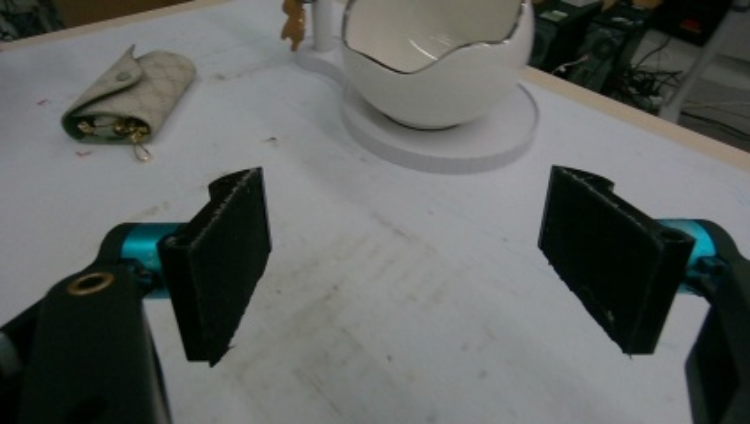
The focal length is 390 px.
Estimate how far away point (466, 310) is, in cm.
20.3
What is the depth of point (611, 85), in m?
1.599
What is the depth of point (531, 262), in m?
0.226
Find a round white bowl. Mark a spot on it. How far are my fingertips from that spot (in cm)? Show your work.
Where the fingertips would meet: at (405, 233), depth ≈ 11.2 cm
Round white bowl: at (462, 73), depth ≈ 23.3 cm
Forward = object depth − fingertip depth = 23.3 − 11.2 = 12.1 cm
Right of the fingertips ≈ 4.5 cm
Down from the fingertips ≈ -9.1 cm
Total distance = √(forward² + right² + down²) = √(12.1² + 4.5² + (-9.1)²) = 15.8 cm
